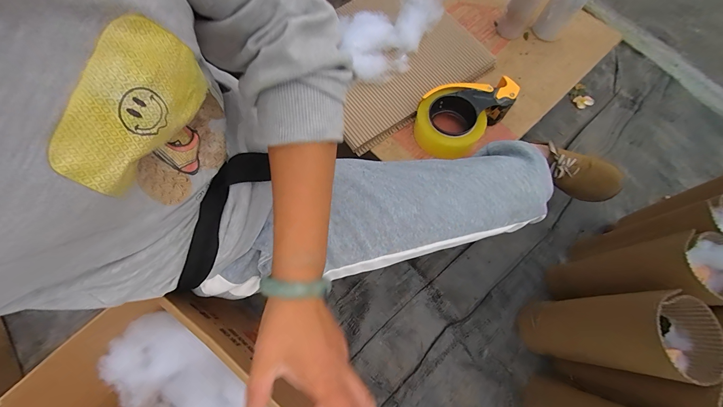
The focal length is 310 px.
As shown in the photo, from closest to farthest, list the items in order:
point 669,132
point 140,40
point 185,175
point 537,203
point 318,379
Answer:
point 140,40 < point 318,379 < point 185,175 < point 537,203 < point 669,132

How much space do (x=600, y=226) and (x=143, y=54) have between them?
91.5 centimetres

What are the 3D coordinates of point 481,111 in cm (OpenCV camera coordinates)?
(19.3, -14.9, 49.3)

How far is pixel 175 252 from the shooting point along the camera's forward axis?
288 millimetres

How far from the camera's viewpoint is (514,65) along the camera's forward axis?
1.972 feet

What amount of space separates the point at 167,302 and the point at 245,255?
106 millimetres

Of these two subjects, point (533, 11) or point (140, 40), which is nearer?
point (140, 40)

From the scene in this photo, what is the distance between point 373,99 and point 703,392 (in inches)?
23.15

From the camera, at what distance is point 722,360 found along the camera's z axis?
374 mm

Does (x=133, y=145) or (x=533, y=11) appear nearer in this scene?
(x=133, y=145)

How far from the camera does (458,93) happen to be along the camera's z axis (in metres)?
0.50

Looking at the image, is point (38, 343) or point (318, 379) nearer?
point (318, 379)

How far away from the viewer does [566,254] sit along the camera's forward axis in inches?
27.27

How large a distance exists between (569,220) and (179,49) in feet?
2.79

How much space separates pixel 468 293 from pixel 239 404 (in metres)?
0.49

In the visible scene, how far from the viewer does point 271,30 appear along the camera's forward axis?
20.0 centimetres

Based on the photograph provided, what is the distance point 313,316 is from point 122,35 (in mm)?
206

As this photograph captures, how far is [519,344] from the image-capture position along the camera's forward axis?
0.61 m

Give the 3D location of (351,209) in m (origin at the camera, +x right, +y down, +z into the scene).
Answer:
(-0.012, 0.007, 0.393)

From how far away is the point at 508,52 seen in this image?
60.4 centimetres

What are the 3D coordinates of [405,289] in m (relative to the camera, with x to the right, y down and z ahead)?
(0.095, 0.185, 0.660)

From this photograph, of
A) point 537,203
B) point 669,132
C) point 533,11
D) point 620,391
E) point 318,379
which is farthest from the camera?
point 669,132

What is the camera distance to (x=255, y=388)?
0.22 metres
